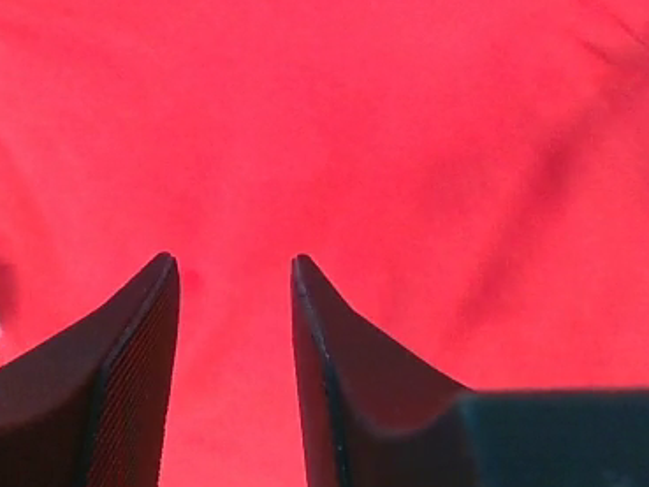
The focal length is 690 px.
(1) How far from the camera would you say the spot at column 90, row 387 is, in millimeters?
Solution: approx. 79 mm
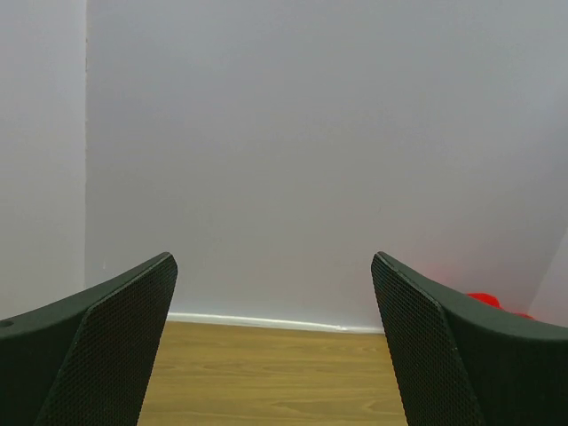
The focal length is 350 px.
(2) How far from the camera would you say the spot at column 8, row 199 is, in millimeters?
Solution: approx. 462 mm
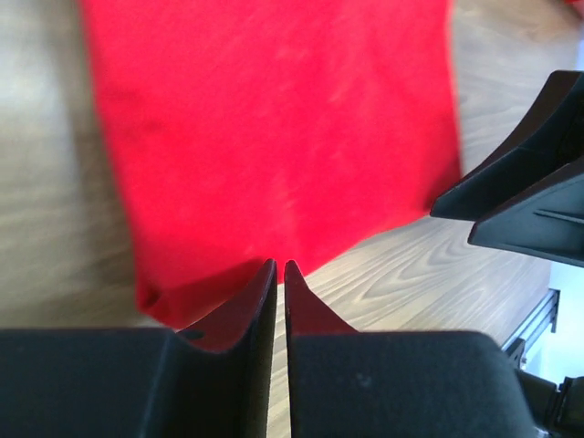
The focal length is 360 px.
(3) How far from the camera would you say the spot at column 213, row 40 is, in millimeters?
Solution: approx. 137 mm
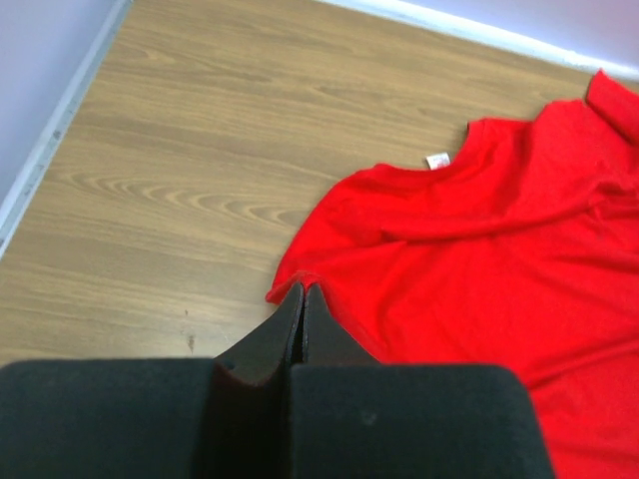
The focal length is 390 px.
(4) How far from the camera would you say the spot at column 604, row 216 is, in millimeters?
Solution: approx. 434 mm
